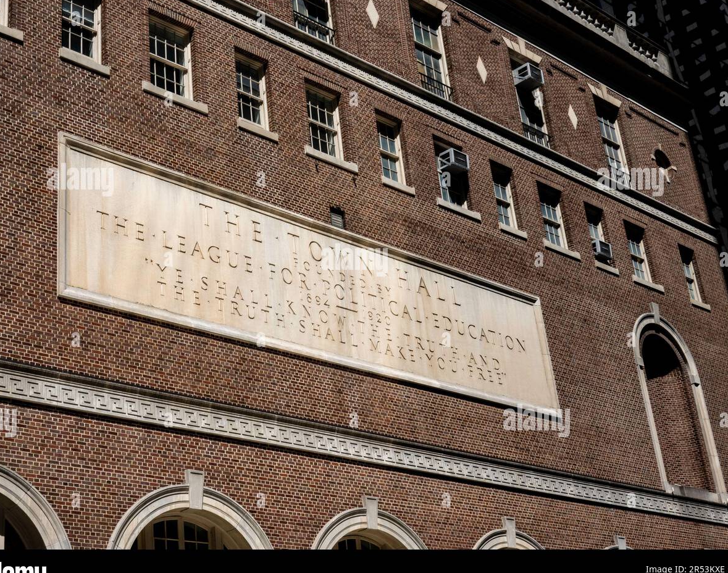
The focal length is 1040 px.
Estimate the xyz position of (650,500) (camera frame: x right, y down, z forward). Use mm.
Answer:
(7832, 5849, 28558)

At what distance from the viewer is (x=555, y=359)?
28.0 metres

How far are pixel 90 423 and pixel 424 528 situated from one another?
8057 mm

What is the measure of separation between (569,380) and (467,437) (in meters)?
4.89

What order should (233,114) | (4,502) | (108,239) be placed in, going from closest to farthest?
(4,502) → (108,239) → (233,114)

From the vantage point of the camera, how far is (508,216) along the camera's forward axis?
29513mm

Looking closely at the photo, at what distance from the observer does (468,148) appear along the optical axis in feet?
95.2

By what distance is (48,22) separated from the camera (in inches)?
806

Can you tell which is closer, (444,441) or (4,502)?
(4,502)

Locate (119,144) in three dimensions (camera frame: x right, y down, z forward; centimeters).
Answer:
(-480, -279, 2043)

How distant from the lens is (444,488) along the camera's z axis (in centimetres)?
2318

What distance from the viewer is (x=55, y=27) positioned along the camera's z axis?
20.6m

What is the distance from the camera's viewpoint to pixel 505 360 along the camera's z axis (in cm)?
2644

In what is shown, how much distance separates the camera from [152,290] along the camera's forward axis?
64.7ft

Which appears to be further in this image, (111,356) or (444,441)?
(444,441)

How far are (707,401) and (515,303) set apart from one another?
354 inches

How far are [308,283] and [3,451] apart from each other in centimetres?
809

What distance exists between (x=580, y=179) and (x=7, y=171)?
62.9ft

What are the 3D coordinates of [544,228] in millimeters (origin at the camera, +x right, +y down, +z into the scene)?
(5246, -1692, 30288)

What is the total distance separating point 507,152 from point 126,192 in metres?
13.5

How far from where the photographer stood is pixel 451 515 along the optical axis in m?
23.1

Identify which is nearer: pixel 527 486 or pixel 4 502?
pixel 4 502

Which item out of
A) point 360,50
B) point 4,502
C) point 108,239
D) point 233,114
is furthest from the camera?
point 360,50
